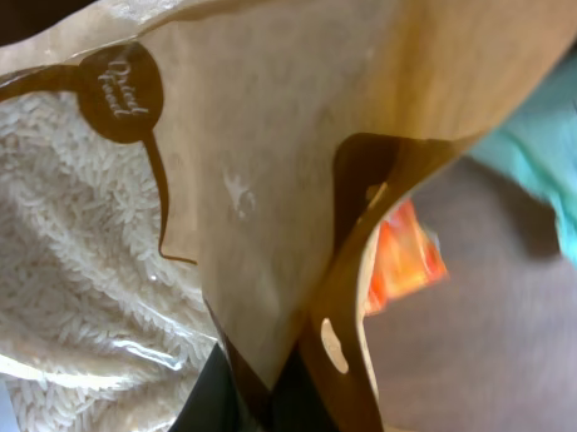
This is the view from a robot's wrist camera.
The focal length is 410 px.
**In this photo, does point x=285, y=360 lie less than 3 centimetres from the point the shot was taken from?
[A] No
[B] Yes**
[A] No

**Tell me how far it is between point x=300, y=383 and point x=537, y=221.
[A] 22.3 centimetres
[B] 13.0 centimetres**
[B] 13.0 centimetres

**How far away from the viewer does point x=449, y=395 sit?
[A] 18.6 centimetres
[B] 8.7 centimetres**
[A] 18.6 centimetres

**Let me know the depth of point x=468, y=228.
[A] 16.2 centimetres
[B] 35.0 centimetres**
[A] 16.2 centimetres

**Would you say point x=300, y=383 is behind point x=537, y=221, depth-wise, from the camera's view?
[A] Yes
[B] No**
[B] No

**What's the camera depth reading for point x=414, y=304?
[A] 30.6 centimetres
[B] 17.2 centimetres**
[B] 17.2 centimetres

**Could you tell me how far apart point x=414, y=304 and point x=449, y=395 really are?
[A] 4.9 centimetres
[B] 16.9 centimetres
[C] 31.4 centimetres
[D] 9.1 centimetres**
[A] 4.9 centimetres

